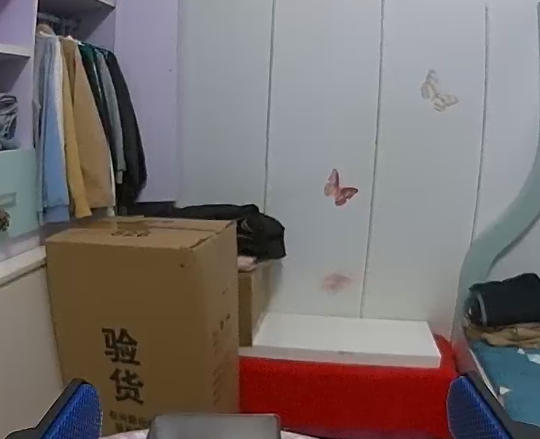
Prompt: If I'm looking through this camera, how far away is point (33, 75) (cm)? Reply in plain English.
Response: From where the picture was taken, point (33, 75) is about 115.8 cm away.

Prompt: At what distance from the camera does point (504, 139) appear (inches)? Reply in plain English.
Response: In this image, the depth of point (504, 139) is roughly 59.7 in.

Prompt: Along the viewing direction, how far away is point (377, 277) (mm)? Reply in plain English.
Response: In this image, the depth of point (377, 277) is roughly 1699 mm.

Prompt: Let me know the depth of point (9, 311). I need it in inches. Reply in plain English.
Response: In this image, the depth of point (9, 311) is roughly 38.1 in.

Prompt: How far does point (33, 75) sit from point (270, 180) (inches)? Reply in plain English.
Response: A string stretched from point (270, 180) to point (33, 75) would measure 36.5 in.

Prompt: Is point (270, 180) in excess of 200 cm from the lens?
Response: no

